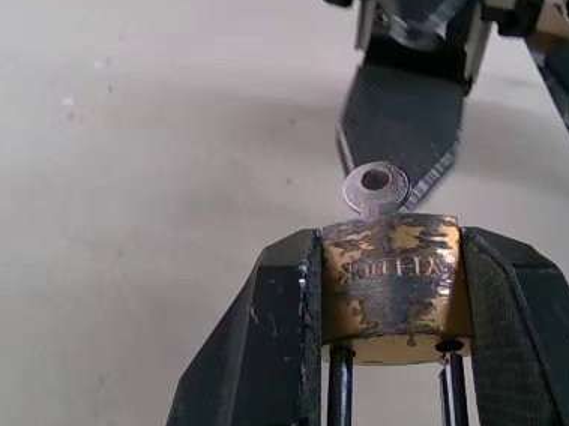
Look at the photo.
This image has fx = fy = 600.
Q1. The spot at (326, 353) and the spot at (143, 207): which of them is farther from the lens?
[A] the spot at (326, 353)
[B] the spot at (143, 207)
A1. [B]

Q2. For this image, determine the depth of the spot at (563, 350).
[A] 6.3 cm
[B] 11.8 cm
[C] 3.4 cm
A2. [A]

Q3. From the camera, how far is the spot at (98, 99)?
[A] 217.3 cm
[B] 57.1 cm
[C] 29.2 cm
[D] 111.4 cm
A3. [C]

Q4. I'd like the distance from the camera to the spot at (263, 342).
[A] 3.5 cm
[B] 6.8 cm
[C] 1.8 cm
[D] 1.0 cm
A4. [B]

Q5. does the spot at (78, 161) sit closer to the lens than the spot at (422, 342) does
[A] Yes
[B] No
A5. [B]

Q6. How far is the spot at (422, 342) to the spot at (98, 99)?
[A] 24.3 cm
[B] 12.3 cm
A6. [A]

